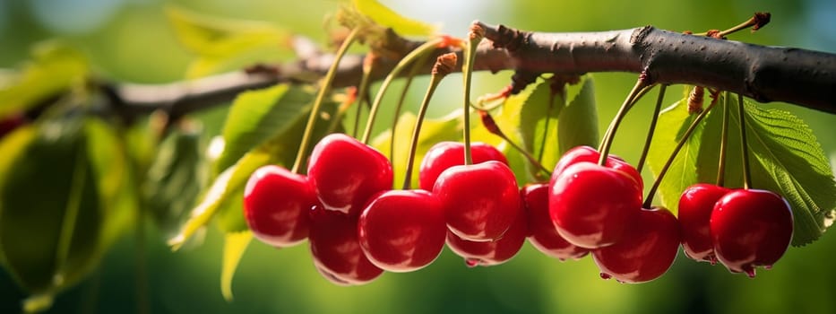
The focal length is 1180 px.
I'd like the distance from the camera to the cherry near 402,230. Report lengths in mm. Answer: Roughly 296 mm.
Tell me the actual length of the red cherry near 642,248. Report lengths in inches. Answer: Around 0.9 in, longest side.
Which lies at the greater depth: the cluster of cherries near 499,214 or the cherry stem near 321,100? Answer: The cherry stem is the farther one.
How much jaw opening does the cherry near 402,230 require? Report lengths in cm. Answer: Approximately 2.2 cm.
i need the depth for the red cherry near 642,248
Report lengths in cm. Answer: 29.0 cm.
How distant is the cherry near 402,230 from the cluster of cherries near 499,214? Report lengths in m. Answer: Looks like 0.025 m.
